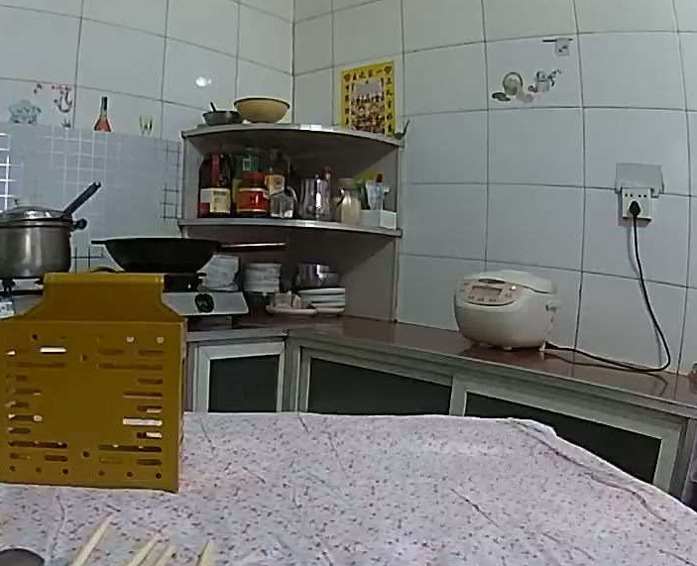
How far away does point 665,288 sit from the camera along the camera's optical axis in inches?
62.34

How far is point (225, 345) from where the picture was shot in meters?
1.519

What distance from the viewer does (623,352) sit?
1.653 meters

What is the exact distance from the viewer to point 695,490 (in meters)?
1.030

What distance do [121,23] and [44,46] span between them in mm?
307

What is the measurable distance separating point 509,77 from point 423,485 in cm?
170.9

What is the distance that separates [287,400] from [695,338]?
3.880 ft

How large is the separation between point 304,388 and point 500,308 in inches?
22.65

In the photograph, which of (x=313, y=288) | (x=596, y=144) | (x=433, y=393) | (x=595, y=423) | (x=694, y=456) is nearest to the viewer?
(x=694, y=456)

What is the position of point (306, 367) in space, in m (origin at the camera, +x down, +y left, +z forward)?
(0.231, 0.114, 1.664)

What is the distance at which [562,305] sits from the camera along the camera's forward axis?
1783 millimetres

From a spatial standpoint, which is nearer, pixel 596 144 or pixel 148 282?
pixel 148 282

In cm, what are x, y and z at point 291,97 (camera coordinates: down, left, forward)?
(-78.8, 20.7, 249.7)

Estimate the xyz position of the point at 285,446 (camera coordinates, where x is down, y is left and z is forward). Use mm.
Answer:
(156, 60, 570)

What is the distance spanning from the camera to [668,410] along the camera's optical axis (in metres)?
1.028

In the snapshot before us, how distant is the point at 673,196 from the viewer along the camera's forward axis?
157.3cm

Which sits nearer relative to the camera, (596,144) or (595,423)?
(595,423)

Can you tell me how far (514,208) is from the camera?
1890 millimetres

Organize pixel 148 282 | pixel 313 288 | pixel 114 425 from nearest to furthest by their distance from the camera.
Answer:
pixel 114 425 → pixel 148 282 → pixel 313 288

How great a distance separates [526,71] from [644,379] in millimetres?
1049

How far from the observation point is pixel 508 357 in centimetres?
143.1

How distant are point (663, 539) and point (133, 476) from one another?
43.2 cm

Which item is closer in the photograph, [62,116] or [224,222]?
[62,116]
